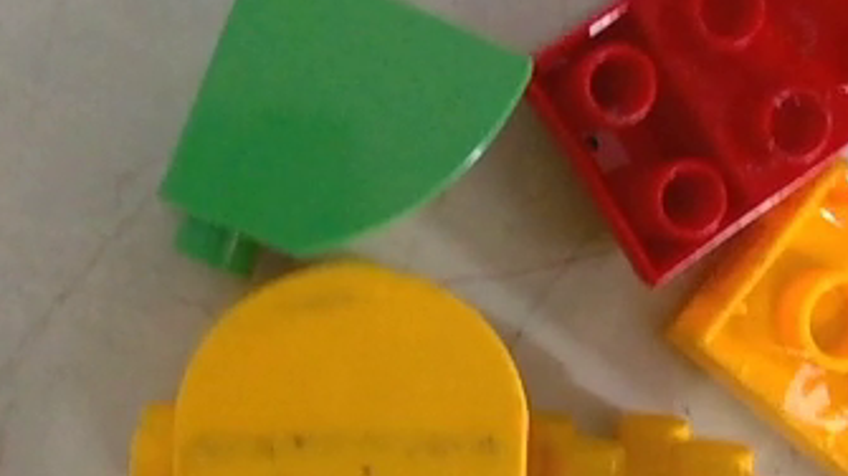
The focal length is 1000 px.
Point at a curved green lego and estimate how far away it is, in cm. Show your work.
Pixel: (345, 102)
Endpoints: (288, 253), (398, 0)
Size in pixels = √((398 − 288)² + (253 − 0)²) = 276 px
Real size ≈ 2.8 cm
Depth = focal length × real size / size in pixels = 1000 × 2.8 / 276 = 10.1 cm
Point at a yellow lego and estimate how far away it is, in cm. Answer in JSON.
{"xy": [841, 322], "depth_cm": 13.4}
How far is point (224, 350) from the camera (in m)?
0.103
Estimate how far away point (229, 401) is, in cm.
10.4
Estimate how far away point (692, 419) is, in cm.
14.4
